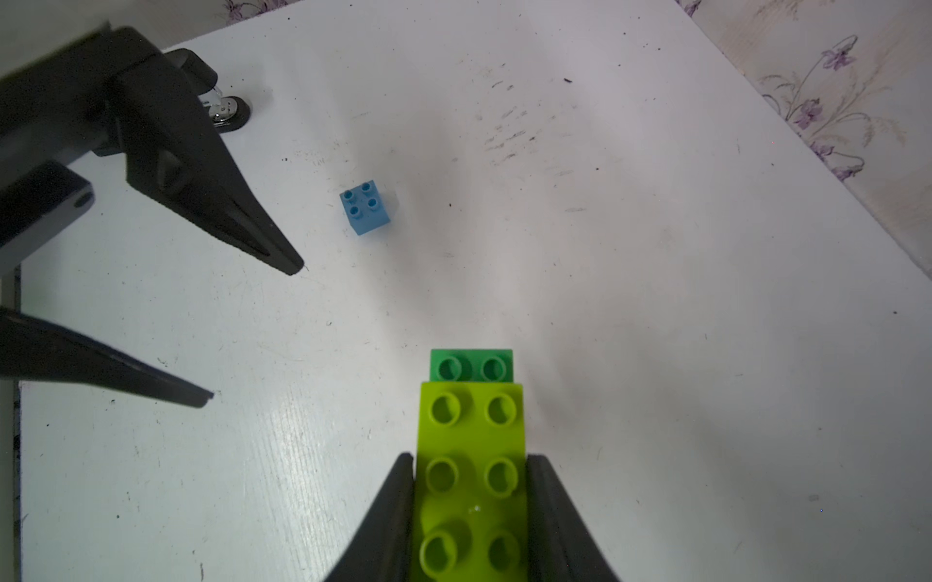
(1) Looking at the blue brick located at (365, 207), how wide is it? I need it in centimeters. Leave out the unit.
Solution: 3.0
(2) So which is further, the blue brick located at (365, 207) or the lime brick located at (472, 439)?
Solution: blue brick
(3) how far apart the lime brick located at (472, 439) and the blue brick located at (365, 207)
I need it in centimeters. Leave out the unit.
Solution: 22.0
